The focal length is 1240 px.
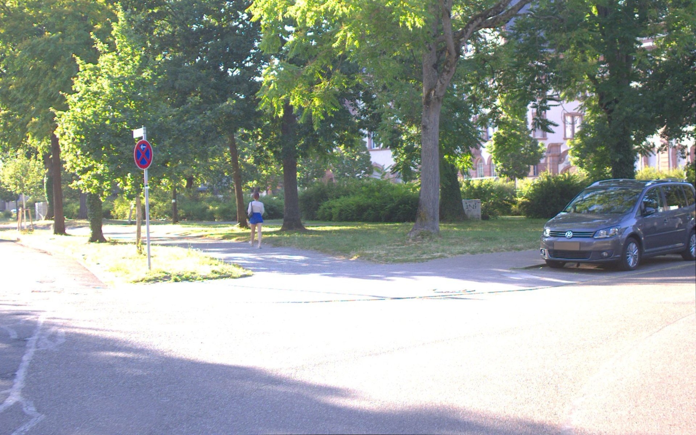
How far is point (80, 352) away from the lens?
39.3ft

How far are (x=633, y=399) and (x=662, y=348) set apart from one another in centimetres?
278

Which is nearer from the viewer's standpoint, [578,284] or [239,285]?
[578,284]

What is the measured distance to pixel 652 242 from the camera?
75.6 feet

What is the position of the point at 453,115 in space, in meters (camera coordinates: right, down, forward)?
(3.18, -2.86, 36.55)

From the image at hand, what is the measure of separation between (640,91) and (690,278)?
23.4 metres

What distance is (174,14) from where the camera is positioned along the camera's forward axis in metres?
51.0

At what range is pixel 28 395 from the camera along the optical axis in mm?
9412

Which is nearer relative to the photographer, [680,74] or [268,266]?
[268,266]

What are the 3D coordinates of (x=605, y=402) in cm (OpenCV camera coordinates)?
(186, 135, 887)

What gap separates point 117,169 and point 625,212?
532 inches

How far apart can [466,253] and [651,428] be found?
18.5 metres

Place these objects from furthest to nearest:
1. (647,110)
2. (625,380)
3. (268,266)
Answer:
(647,110) → (268,266) → (625,380)

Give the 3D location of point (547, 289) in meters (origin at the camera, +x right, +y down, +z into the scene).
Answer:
(3.23, 1.21, 19.81)

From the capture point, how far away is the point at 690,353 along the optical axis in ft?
37.1

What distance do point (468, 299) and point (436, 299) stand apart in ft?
2.55

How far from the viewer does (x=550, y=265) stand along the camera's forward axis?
2378cm

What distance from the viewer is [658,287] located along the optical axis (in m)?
18.7

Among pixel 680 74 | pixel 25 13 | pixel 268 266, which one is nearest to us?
pixel 268 266

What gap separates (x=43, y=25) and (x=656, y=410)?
3865 centimetres

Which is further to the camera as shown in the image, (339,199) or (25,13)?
(339,199)

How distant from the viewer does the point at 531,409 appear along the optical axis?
8487 mm

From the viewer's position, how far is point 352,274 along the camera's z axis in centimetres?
2333
